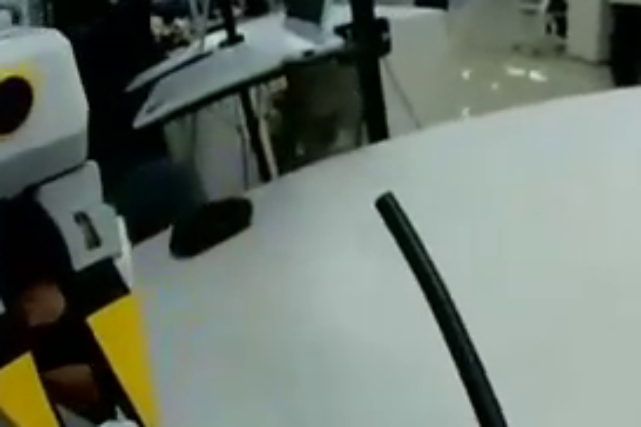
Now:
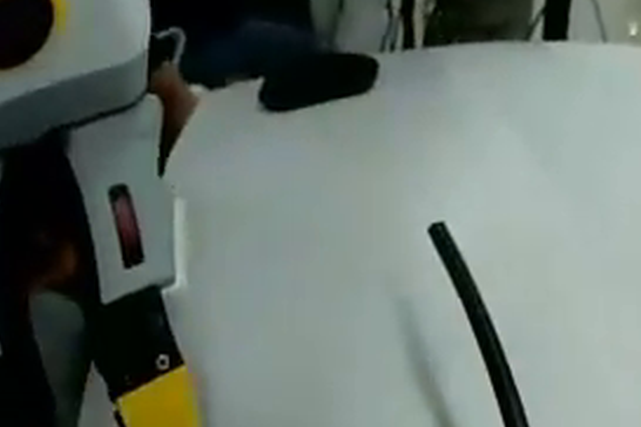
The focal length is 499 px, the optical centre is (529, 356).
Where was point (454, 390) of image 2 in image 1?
[355, 400]
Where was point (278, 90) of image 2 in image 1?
[182, 239]
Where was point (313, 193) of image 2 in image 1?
[236, 311]
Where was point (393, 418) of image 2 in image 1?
[325, 425]
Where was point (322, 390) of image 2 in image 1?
[281, 423]
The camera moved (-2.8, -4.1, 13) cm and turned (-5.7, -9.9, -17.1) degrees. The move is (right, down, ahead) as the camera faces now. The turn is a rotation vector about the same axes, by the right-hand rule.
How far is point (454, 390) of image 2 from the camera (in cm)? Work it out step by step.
In image 1: (355, 400)
Lens distortion: too large to triangulate
Depth by eye ≈ 18.4 cm
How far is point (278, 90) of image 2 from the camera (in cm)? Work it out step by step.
In image 1: (182, 239)
Lens distortion: too large to triangulate
Depth by eye ≈ 31.5 cm
